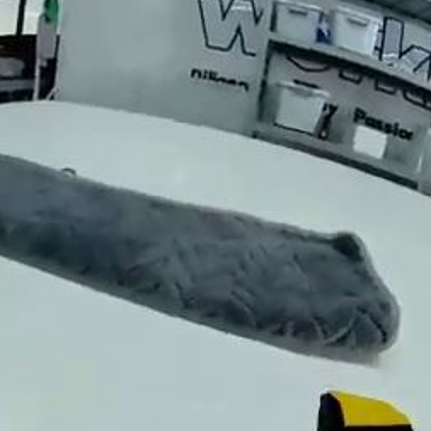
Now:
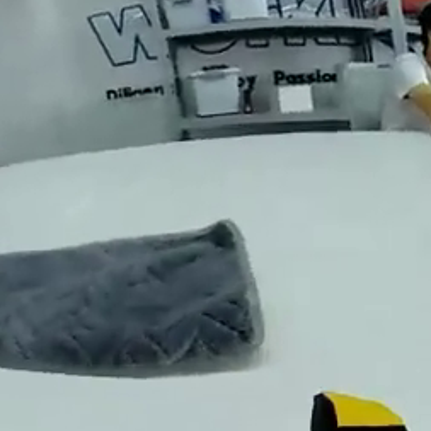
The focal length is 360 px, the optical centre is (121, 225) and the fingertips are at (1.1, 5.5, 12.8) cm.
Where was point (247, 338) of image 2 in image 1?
[385, 340]
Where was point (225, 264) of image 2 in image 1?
[354, 272]
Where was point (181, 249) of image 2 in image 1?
[311, 246]
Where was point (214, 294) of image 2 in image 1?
[356, 295]
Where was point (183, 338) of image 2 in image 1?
[339, 325]
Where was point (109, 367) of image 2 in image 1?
[268, 334]
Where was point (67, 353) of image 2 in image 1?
[232, 312]
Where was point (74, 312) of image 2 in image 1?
[232, 273]
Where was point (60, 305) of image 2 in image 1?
[221, 263]
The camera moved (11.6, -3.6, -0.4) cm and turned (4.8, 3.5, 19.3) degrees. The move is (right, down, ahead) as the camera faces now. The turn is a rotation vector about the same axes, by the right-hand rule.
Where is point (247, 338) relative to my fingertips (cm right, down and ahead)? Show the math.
In image 1: (385, 340)
Lens distortion: too large to triangulate
Estimated depth ~ 20.2 cm
Right of the camera ~ 7.7 cm
Down from the camera ~ 6.9 cm
Offset = (right, down, depth) - fingertips = (7.7, 6.9, 20.2) - (1.1, 5.5, 12.8) = (6.6, 1.4, 7.4) cm
Between the fingers? no
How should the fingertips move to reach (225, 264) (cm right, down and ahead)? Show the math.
In image 1: (354, 272)
Lens distortion: too large to triangulate
Estimated depth ~ 28.3 cm
Right of the camera ~ 8.5 cm
Down from the camera ~ 3.3 cm
Offset = (right, down, depth) - fingertips = (8.5, 3.3, 28.3) - (1.1, 5.5, 12.8) = (7.4, -2.2, 15.5) cm
Between the fingers? no
